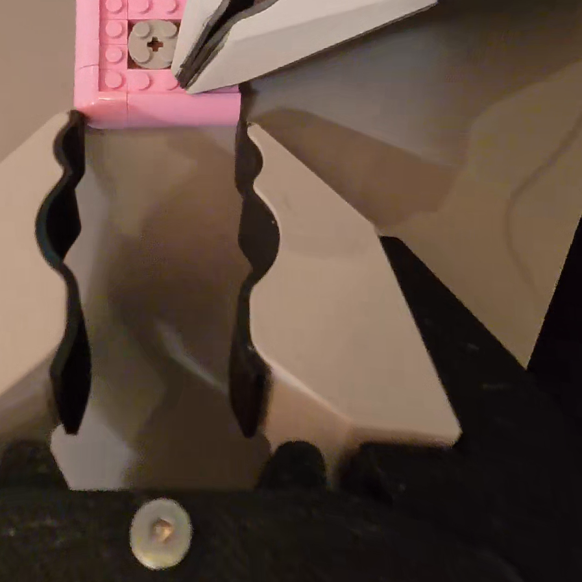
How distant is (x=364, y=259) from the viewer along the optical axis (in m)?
0.094

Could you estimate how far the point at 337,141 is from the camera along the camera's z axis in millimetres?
158

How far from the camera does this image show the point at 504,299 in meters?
0.170

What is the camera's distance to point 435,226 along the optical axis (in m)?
0.165

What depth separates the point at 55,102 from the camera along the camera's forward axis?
5.32 inches

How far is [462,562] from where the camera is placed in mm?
60

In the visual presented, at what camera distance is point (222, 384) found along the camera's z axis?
148 millimetres

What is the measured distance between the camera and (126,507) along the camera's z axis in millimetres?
55
